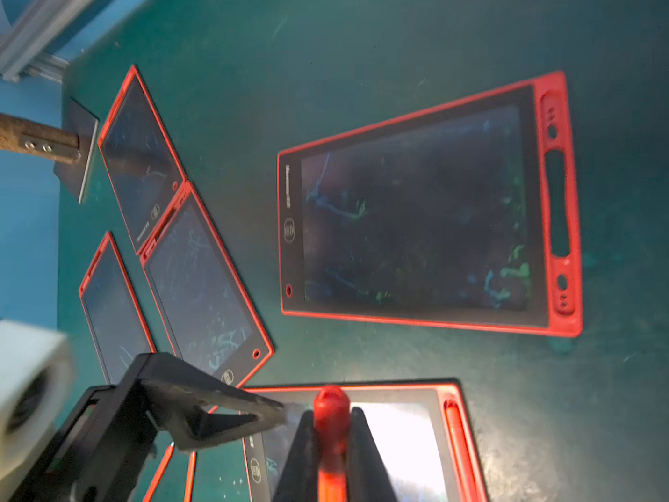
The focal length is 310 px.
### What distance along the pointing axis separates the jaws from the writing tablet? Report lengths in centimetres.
15.4 cm

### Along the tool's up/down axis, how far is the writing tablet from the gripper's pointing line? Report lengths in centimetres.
up by 0.9 cm

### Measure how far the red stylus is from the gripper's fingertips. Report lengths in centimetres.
0.6 cm

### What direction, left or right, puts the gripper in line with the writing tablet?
right

